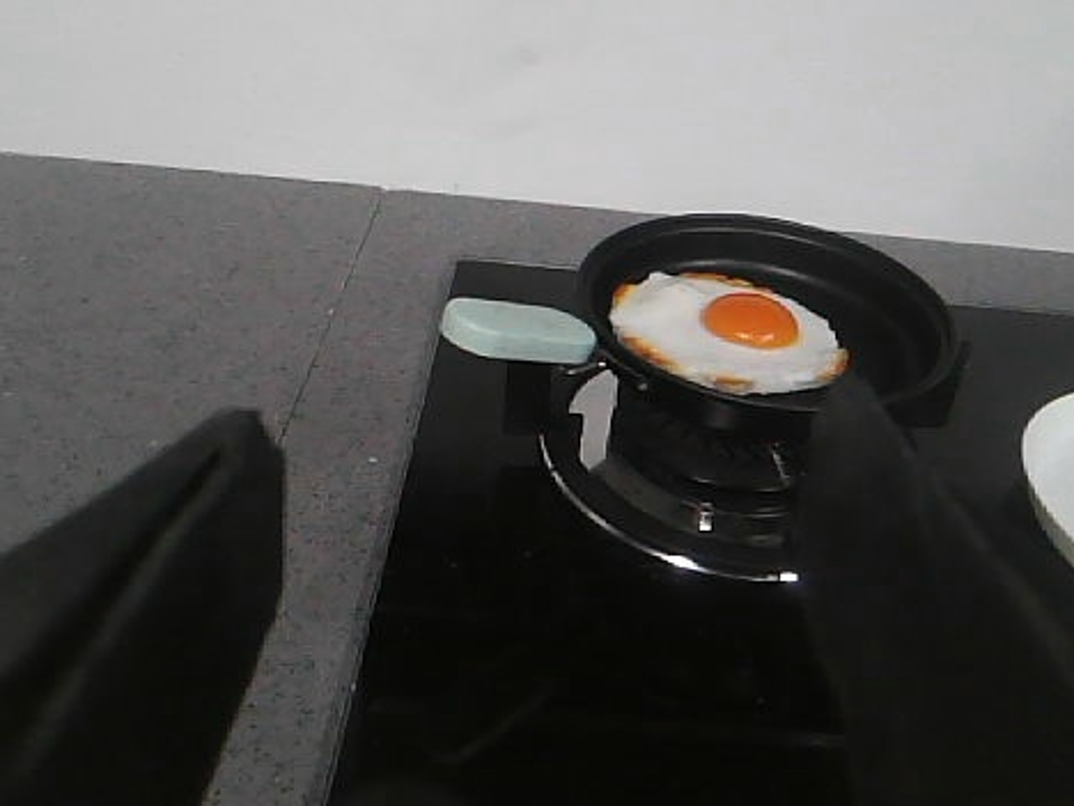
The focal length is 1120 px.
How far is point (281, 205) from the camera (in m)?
0.737
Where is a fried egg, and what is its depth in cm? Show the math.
Location: (719, 331)
Edges: (613, 295), (840, 371)
Size in pixels = sqrt((840 - 613)^2 + (371 - 295)^2) = 239 px
Physical size: about 10.7 cm
Distance from the camera = focal length * physical size / size in pixels = 1120 * 10.7 / 239 = 50.1 cm
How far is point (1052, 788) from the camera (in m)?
0.074
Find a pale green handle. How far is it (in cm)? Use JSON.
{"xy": [489, 327], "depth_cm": 40.1}
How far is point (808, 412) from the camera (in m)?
0.422
